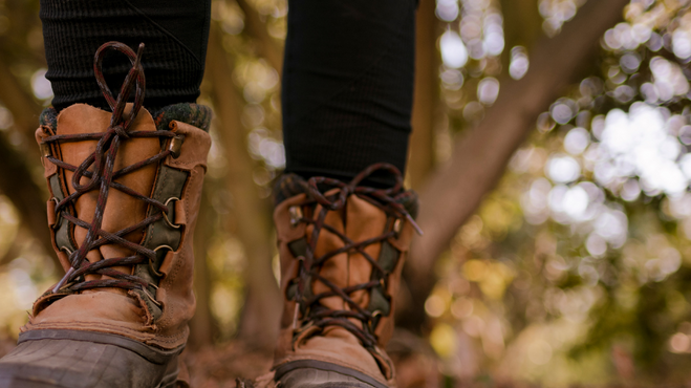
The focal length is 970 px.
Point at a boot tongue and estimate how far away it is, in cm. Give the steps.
Pixel: (132, 180)
Edge pixels: (99, 109), (124, 271)
Apparent size = sqrt((124 - 99)^2 + (271 - 109)^2) = 164 px
Real size ≈ 13.9 cm
Depth = focal length * real size / apparent size = 970 * 13.9 / 164 = 82.2 cm
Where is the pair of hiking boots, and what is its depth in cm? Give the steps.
Pixel: (153, 272)
Edge pixels: (40, 297), (398, 268)
Apparent size = sqrt((398 - 40)^2 + (297 - 268)^2) = 359 px
Real size ≈ 30.9 cm
Depth = focal length * real size / apparent size = 970 * 30.9 / 359 = 83.5 cm
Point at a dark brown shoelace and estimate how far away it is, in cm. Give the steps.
Pixel: (107, 182)
Edge pixels: (96, 287), (124, 44)
Apparent size = sqrt((124 - 96)^2 + (287 - 44)^2) = 245 px
Real size ≈ 20.6 cm
Depth = focal length * real size / apparent size = 970 * 20.6 / 245 = 81.6 cm
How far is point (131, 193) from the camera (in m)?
0.826
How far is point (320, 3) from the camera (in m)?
1.014
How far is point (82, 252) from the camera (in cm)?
81.4
